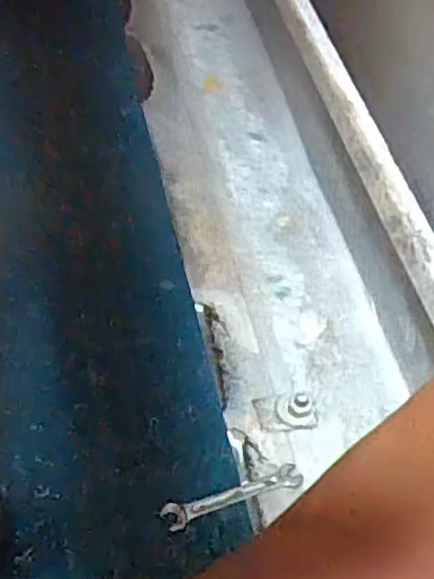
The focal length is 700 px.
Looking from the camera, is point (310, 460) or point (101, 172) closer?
point (310, 460)

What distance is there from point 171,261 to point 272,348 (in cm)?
13.1

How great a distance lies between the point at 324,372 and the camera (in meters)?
0.632

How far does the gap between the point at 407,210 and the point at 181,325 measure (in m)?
0.220

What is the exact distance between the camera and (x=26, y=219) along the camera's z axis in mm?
669

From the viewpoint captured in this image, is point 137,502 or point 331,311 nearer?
point 137,502

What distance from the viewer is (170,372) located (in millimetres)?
613

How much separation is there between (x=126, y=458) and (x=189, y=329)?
0.137 metres

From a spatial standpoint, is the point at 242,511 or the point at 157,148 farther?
the point at 157,148

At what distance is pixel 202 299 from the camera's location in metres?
0.657

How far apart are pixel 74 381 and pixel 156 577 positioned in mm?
181

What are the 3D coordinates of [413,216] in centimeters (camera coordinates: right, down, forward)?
(15.1, -5.5, 54.9)

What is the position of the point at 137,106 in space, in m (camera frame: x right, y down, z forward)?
(-0.088, -0.200, 0.789)

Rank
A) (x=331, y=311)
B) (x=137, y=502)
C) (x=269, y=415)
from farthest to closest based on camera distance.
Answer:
(x=331, y=311)
(x=269, y=415)
(x=137, y=502)

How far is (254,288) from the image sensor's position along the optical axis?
2.208ft

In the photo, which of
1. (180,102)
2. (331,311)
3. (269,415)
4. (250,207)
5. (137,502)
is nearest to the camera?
(137,502)

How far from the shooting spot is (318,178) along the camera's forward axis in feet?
2.494

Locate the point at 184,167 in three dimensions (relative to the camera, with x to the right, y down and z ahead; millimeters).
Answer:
(-34, -128, 755)

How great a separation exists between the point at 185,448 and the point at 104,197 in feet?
0.899

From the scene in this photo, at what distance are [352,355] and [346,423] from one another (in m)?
0.069

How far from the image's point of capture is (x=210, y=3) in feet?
2.992

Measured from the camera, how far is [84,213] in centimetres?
69.1

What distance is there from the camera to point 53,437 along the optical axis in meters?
0.563
